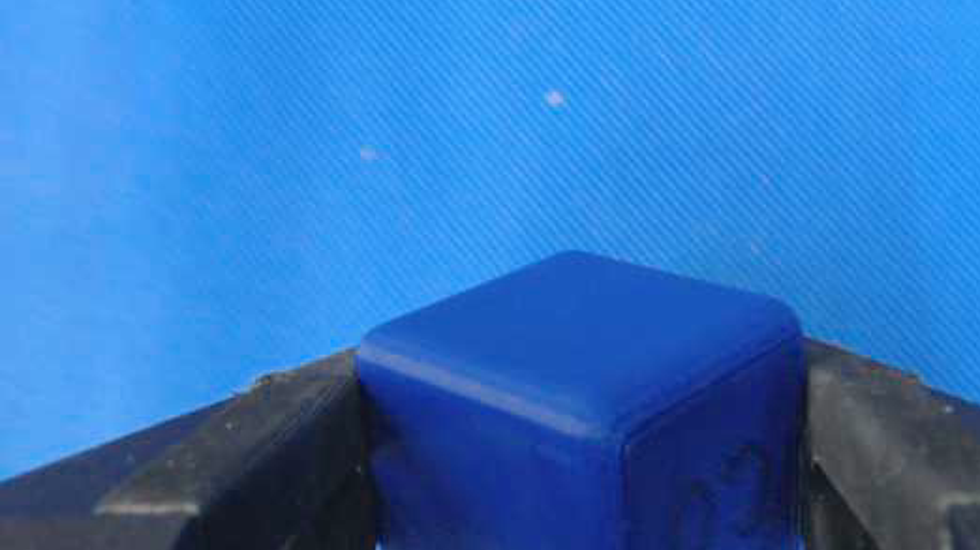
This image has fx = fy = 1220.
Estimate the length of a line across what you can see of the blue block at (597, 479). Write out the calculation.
Actual size ~ 5.0 cm
Edge pixels: (375, 469), (797, 488)
Size in pixels = sqrt((797 - 375)**2 + (488 - 469)**2) = 422 px
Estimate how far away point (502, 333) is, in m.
0.14
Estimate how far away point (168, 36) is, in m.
0.21
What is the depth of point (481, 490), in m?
0.13
